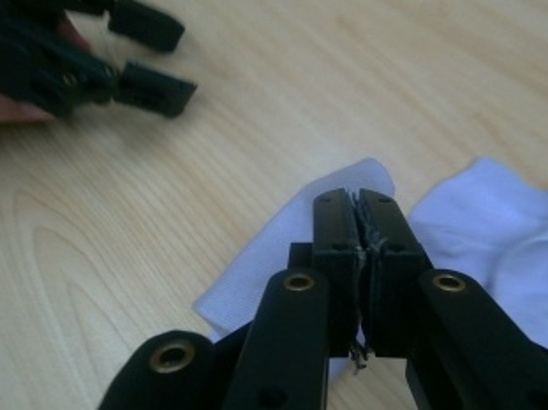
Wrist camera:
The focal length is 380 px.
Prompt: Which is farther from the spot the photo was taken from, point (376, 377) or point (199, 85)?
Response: Point (199, 85) is the farther one.

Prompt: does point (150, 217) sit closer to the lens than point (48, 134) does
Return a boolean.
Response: true

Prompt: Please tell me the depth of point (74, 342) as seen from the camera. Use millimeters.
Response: Somewhere near 179 mm.

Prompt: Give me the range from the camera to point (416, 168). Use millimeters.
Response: Estimated at 200 mm.

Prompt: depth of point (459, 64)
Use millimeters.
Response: Somewhere near 231 mm.

